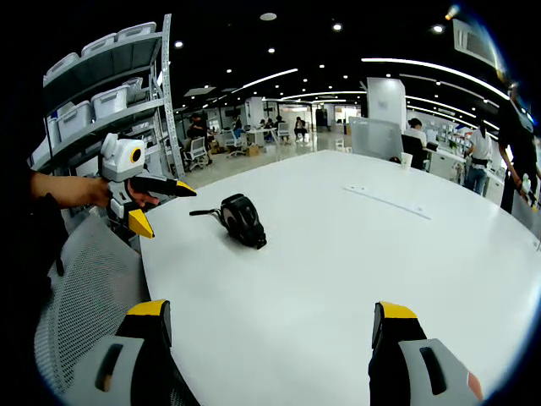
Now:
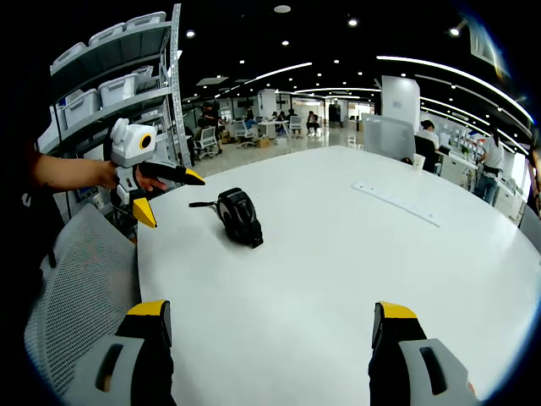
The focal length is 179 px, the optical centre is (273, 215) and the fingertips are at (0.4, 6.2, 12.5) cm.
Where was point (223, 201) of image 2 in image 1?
[227, 207]
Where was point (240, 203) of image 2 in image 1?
[244, 207]
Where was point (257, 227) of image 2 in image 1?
[260, 229]
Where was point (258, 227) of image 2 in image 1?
[261, 230]
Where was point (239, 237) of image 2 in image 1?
[244, 239]
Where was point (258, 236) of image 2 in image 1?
[261, 238]
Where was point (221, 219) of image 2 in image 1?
[223, 225]
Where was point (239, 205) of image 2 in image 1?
[243, 210]
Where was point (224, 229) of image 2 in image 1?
[227, 234]
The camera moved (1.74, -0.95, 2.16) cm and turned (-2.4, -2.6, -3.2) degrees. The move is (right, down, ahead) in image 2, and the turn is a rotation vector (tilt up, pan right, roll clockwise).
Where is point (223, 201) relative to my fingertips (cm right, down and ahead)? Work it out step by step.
Match in image 1: (227, 207)
Lens distortion: small
Corrected for the turn = (227, 207) rotated by (2.4, 2.6, 3.2) degrees = (236, 197)
Parallax in x = 236 - 223 = 13 px
Pixels from centre = 236 - 273 = -37 px
Depth = (focal length × move right - pixels from centre × move ahead) / parallax = (179 × 1.74 - (-37) × 2.16) / 13 = (311.46 - (-79.92)) / 13 = 391.38 / 13 = 30.1 cm
Right of the camera ≈ -8.6 cm
Down from the camera ≈ -2.5 cm
Offset = (right, down, depth) - fingertips = (-8.6, -2.5, 30.1) - (0.4, 6.2, 12.5) = (-9.0, -8.7, 17.6) cm
Between the fingers? no
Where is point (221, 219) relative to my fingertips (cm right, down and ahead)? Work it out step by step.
Match in image 1: (223, 225)
Lens distortion: too large to triangulate
Depth ≈ 35.3 cm
Right of the camera ≈ -10.6 cm
Down from the camera ≈ 0.7 cm
Offset = (right, down, depth) - fingertips = (-10.6, 0.7, 35.3) - (0.4, 6.2, 12.5) = (-11.0, -5.5, 22.8) cm
Between the fingers? no
